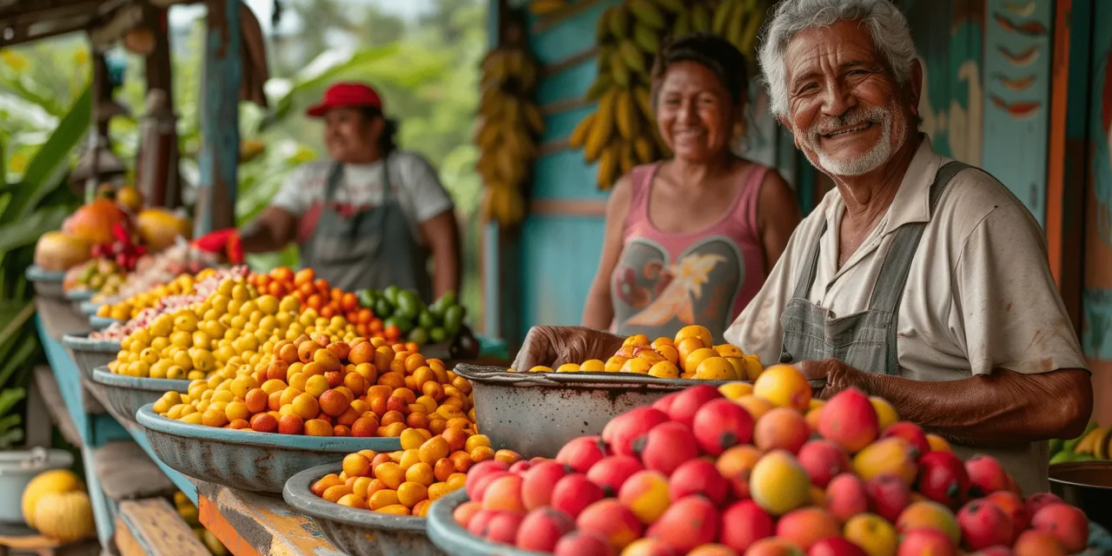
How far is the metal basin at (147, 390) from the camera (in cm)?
254.7
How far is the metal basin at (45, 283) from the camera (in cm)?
530.1
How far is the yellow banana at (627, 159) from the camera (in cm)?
499.2
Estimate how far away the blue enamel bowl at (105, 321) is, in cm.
350.8
